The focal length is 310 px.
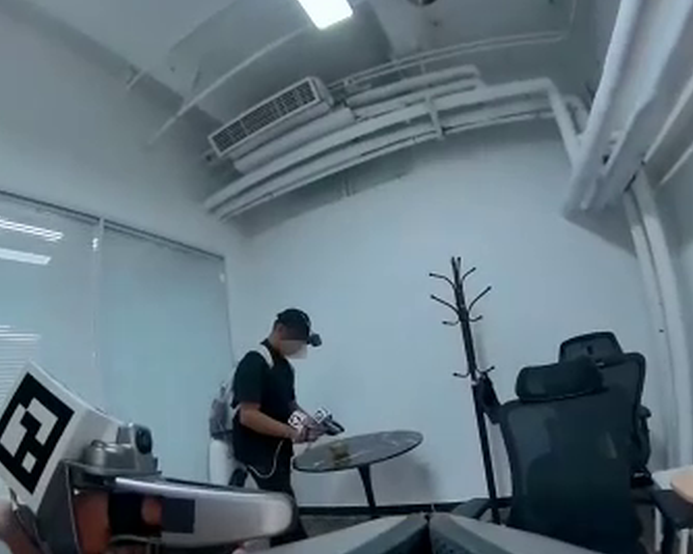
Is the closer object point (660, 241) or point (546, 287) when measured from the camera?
point (660, 241)

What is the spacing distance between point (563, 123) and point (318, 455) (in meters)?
2.443

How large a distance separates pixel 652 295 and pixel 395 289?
168.9 centimetres

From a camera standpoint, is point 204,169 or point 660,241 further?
point 204,169

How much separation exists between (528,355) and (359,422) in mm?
1311

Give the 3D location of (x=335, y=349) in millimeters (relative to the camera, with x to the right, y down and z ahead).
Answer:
(-98, 543, 2399)

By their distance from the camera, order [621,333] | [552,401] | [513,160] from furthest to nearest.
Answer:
[513,160], [621,333], [552,401]

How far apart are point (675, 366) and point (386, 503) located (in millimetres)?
2174

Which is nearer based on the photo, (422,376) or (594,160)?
(594,160)

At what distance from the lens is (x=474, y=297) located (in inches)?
79.29

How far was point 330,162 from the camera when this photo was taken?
8.014 feet

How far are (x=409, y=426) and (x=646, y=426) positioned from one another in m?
1.545

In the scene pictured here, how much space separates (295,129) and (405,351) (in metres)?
1.795

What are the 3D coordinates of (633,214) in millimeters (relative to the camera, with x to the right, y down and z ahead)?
(1622, -490, 1415)

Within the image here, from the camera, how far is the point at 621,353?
1.079 meters

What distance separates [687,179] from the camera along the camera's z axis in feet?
3.475

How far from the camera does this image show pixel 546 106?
1837 millimetres

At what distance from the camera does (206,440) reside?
205.8 cm

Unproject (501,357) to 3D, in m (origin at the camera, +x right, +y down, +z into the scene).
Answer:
(0.993, 0.496, 1.824)

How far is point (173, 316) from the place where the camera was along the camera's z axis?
2.223 m

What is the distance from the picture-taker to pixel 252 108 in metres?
2.239

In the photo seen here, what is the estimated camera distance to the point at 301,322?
6.131ft

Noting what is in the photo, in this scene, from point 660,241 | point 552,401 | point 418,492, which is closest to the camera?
point 552,401
